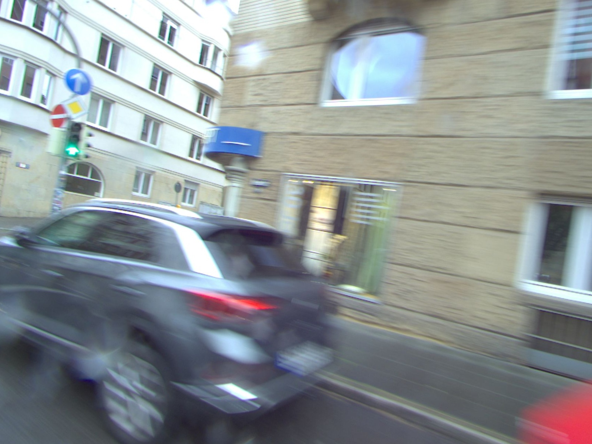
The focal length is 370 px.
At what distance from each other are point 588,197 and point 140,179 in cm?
2396

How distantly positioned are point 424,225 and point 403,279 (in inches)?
36.6

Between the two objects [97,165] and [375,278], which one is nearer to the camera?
[375,278]

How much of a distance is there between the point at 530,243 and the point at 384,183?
246 centimetres

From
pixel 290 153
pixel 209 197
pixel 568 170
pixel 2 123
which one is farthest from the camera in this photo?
pixel 209 197

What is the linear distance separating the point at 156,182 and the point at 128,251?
23.0 metres

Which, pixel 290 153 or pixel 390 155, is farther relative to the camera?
pixel 290 153

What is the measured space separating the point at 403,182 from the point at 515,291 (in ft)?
7.84

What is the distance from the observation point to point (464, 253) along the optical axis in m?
5.58

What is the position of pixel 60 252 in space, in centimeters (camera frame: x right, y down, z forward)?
(-198, 25, 321)

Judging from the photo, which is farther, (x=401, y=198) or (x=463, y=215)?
(x=401, y=198)

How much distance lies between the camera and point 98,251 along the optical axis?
3011 mm

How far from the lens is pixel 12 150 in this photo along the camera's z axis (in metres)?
18.0

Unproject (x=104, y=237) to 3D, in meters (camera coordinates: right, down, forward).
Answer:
(-1.60, 0.13, 3.17)

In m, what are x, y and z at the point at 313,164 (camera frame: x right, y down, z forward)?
(0.35, -1.11, 7.32)

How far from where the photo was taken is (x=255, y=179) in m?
8.10

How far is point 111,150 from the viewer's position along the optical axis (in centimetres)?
2222

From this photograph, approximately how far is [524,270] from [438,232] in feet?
4.40

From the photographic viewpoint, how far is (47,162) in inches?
771

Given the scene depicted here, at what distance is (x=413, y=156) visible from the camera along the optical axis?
620 centimetres

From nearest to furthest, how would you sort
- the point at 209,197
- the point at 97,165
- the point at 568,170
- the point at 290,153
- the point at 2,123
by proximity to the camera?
the point at 568,170 → the point at 290,153 → the point at 2,123 → the point at 97,165 → the point at 209,197

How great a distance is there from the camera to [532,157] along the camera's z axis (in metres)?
5.22

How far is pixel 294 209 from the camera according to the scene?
26.4ft
